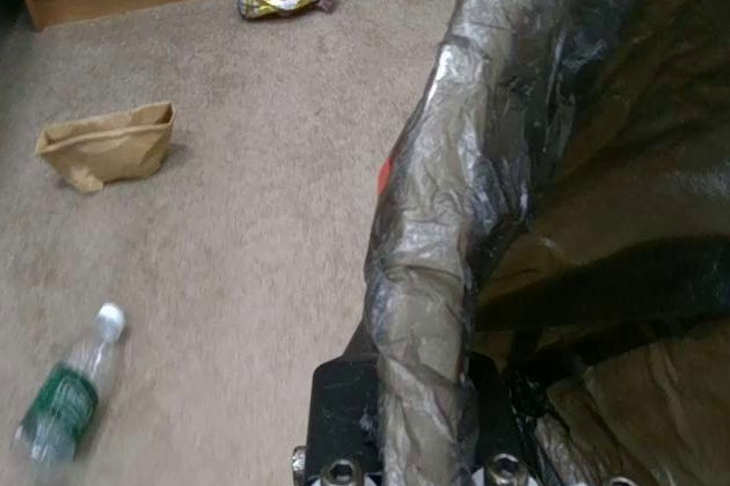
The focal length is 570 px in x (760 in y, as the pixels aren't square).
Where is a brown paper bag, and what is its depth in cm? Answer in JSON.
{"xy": [110, 147], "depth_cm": 79.7}
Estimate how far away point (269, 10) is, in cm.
106.2
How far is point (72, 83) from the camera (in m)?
0.968
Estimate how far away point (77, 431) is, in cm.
57.5
